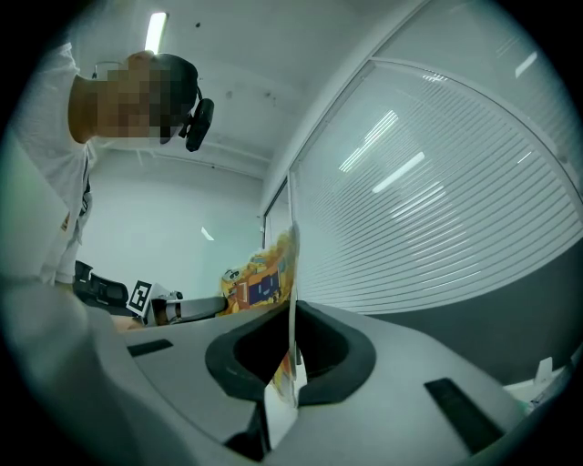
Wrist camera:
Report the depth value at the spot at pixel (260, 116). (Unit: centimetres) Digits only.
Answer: 176.5
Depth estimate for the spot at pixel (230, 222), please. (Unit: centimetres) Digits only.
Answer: 191.7
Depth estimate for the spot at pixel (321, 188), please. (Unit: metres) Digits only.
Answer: 0.880
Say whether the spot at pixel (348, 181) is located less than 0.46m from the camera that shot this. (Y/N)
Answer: N
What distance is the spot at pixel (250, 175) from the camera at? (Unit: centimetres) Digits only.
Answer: 247.8
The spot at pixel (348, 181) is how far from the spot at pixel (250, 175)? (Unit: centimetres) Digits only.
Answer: 229.3
